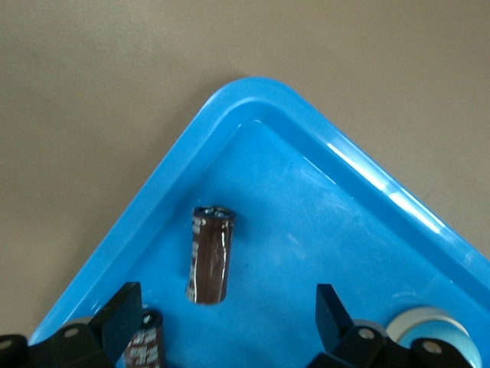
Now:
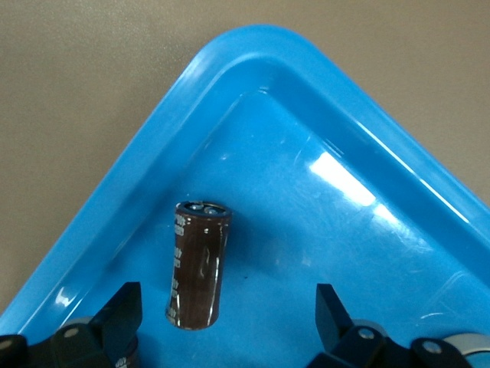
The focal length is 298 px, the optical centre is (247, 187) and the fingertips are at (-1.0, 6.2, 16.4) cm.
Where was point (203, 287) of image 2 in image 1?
[214, 273]
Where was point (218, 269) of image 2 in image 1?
[225, 259]
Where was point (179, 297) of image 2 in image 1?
[196, 281]
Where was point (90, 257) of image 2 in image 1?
[127, 250]
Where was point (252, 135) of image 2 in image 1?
[250, 154]
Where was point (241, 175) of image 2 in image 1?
[242, 184]
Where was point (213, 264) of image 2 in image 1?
[222, 255]
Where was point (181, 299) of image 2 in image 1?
[197, 282]
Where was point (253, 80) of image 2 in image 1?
[251, 114]
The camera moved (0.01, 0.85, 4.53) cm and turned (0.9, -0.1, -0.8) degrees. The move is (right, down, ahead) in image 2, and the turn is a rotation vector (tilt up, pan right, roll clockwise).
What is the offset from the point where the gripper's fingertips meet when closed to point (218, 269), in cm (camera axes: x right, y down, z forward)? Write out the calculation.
Same point in image 1: (225, 259)
Lens distortion: small
Corrected for the turn = (225, 259) rotated by (-0.9, 0.1, 0.8) degrees = (224, 264)
Shift in x = 224 − 218 = 6 px, too small to triangulate
Depth ≈ 14.9 cm
Right of the camera = (x − centre x) × depth ÷ focal length = (218 − 247) × 14.9 ÷ 298 = -1.5 cm
Down from the camera = (y − centre y) × depth ÷ focal length = (269 − 187) × 14.9 ÷ 298 = 4.1 cm
Offset = (right, down, depth) − fingertips = (-1.5, 4.1, 14.9) − (-1.0, 6.2, 16.4) = (-0.5, -2.1, -1.5) cm
Between the fingers? no
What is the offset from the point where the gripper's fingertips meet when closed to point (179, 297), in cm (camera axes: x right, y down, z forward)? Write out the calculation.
Same point in image 1: (196, 281)
Lens distortion: small
Corrected for the turn = (196, 281) rotated by (-0.9, 0.1, 0.8) degrees = (195, 285)
Shift in x = 195 − 179 = 16 px
Pixels from centre = 195 − 247 = -52 px
Depth = (focal length × move right − pixels from centre × move ahead) ÷ shift = (298 × 0.01 − (-52) × 4.53) ÷ 16 = (2.98 − (-235.56)) ÷ 16 = 238.54 ÷ 16 = 14.9 cm
Right of the camera = (x − centre x) × depth ÷ focal length = (179 − 247) × 14.9 ÷ 298 = -3.4 cm
Down from the camera = (y − centre y) × depth ÷ focal length = (297 − 187) × 14.9 ÷ 298 = 5.5 cm
Offset = (right, down, depth) − fingertips = (-3.4, 5.5, 14.9) − (-1.0, 6.2, 16.4) = (-2.4, -0.7, -1.5) cm
Between the fingers? maybe
